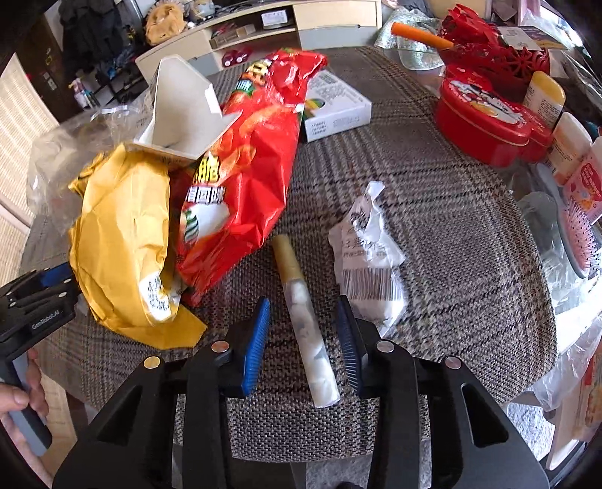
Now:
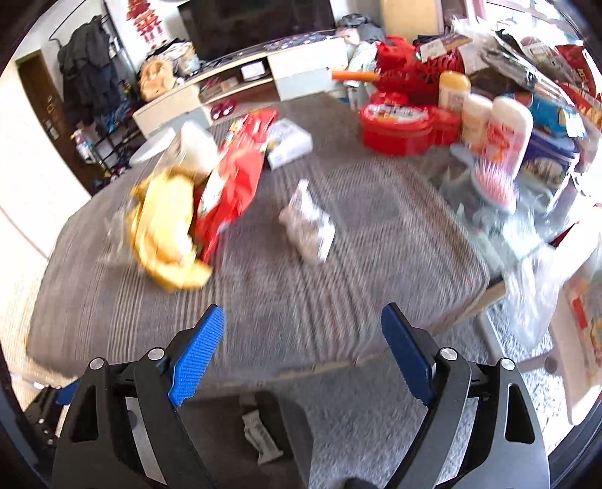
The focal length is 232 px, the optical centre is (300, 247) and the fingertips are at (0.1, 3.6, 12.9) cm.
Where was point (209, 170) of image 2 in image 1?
[201, 150]
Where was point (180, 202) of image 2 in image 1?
[144, 217]
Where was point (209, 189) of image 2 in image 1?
[199, 188]
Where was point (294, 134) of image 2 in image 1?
[343, 94]
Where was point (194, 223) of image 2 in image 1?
[173, 252]
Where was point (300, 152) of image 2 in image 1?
[352, 121]
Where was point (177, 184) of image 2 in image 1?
[140, 179]
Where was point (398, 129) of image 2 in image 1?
[495, 127]
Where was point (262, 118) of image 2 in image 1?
[300, 63]
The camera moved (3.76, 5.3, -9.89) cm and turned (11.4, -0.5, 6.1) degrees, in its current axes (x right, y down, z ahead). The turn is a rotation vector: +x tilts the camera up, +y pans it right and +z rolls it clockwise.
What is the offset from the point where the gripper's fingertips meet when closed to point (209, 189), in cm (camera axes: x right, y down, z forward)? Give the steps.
Same point in image 1: (199, 188)
Lens distortion: small
Without the rotation = (199, 188) rotated by (-11.4, 0.5, -6.1) degrees = (201, 246)
Shift in y = 246 − 189 = 57 px
Pixels from centre = 246 − 247 = -1 px
Depth = (focal length × move down − pixels from centre × move ahead) ÷ shift = (232 × 5.3 − (-1) × (-9.89)) ÷ 57 = (1229.6 − 9.89) ÷ 57 = 1219.71 ÷ 57 = 21.4 cm
Right of the camera ≈ -9.2 cm
Down from the camera ≈ -5.7 cm
Offset = (right, down, depth) − fingertips = (-9.2, -5.7, 21.4) − (0.1, 3.6, 12.9) = (-9.3, -9.3, 8.5) cm
Would closing now pinch that exact spot? no
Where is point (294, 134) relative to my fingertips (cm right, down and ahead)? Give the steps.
Same point in image 1: (343, 94)
Lens distortion: too large to triangulate
Depth by eye ≈ 29.6 cm
Right of the camera ≈ -0.9 cm
Down from the camera ≈ -15.6 cm
Offset = (right, down, depth) − fingertips = (-0.9, -15.6, 29.6) − (0.1, 3.6, 12.9) = (-1.0, -19.2, 16.7) cm
Would closing now pinch that exact spot? no
